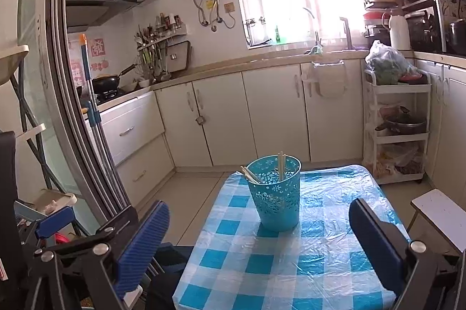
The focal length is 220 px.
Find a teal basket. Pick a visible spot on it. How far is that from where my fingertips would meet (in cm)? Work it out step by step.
Where the fingertips would meet: pixel (261, 201), depth ~ 12.9 cm
Teal basket: pixel (276, 198), depth ~ 46.7 cm
Ahead = object depth - fingertip depth = 46.7 - 12.9 = 33.8 cm
Right of the fingertips ~ 3.6 cm
Down from the fingertips ~ 9.0 cm
Total distance = sqrt(ahead**2 + right**2 + down**2) = sqrt(33.8**2 + 3.6**2 + 9.0**2) = 35.2 cm
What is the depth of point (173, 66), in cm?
182.7
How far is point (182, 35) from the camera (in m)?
1.824
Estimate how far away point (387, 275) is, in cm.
6.8
